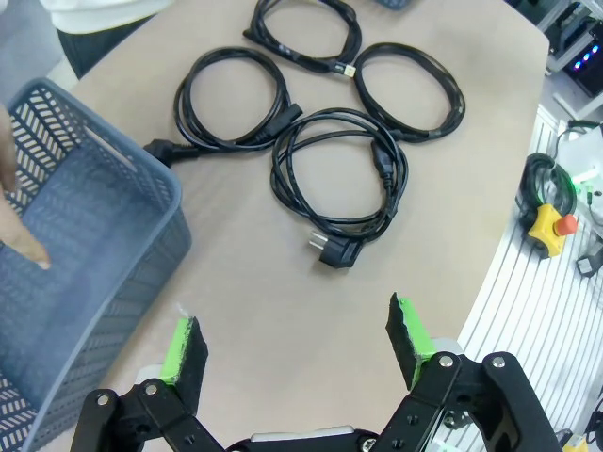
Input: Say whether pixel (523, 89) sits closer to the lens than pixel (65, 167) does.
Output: no
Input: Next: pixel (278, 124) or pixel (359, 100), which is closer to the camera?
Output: pixel (278, 124)
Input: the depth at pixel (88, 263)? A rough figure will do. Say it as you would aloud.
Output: thirty-two centimetres
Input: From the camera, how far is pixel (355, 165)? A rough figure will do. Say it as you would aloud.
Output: forty centimetres
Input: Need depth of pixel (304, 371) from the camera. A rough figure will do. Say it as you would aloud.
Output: thirty-three centimetres
